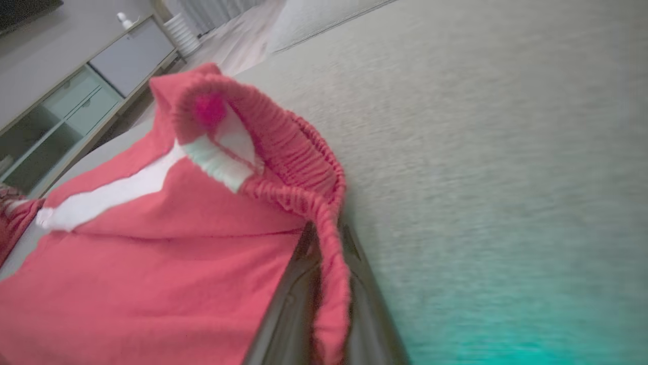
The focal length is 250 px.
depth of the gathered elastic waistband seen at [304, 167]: 10 cm
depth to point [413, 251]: 8 cm
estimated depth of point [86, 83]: 174 cm
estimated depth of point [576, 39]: 11 cm
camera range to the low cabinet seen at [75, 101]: 165 cm
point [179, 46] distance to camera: 268 cm
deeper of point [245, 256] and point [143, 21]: point [143, 21]
